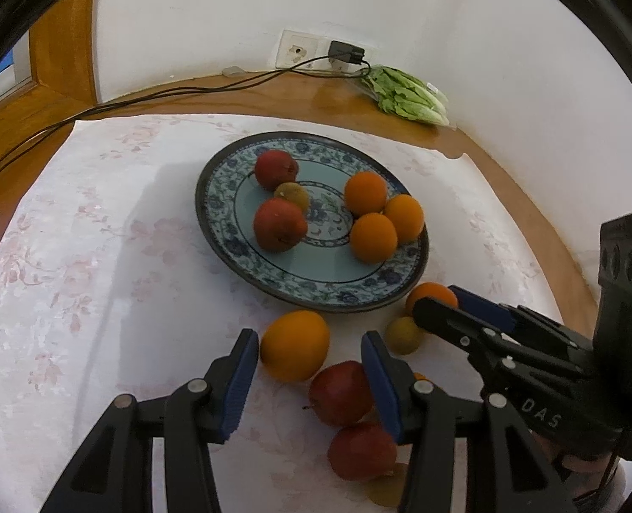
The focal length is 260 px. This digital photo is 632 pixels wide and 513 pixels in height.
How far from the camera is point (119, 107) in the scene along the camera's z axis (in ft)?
0.80

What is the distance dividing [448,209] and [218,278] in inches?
9.77

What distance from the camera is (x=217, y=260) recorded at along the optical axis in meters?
0.15

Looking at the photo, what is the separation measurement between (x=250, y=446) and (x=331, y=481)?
4.6 centimetres

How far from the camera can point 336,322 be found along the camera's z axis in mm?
150

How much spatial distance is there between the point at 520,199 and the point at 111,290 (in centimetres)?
67.1

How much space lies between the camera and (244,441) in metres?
0.10

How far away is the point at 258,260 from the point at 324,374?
77 mm

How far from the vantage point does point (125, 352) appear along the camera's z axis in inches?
4.05

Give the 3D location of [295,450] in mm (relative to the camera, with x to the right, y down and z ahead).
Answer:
(-10, 96, 103)

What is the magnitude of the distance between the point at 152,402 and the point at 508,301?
0.29 meters

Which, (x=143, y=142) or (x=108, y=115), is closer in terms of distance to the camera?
(x=143, y=142)

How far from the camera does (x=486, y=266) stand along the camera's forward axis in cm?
22.8

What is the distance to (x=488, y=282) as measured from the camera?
0.22m

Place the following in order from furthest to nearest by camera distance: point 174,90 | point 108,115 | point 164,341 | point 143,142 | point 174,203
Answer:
1. point 174,90
2. point 108,115
3. point 143,142
4. point 174,203
5. point 164,341

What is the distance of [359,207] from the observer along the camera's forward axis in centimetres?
18.7

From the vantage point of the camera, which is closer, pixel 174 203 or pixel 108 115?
pixel 174 203

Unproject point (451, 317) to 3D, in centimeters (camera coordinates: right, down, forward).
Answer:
(7.4, 3.2, 12.6)

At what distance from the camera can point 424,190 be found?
27.1 centimetres

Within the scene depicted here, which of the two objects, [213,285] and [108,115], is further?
[108,115]

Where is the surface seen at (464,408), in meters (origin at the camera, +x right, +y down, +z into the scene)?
(0.050, 0.049, 0.065)

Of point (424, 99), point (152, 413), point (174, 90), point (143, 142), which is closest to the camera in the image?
point (152, 413)

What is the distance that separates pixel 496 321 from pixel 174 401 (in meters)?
0.18
